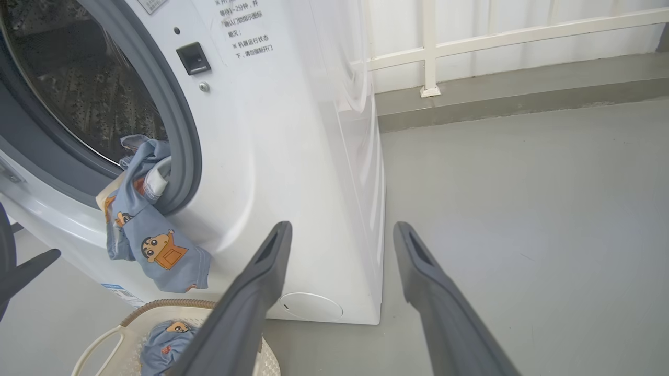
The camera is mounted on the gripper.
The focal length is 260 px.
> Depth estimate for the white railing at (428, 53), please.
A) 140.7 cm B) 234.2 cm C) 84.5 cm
C
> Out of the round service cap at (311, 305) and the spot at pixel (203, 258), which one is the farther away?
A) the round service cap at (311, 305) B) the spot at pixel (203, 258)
A
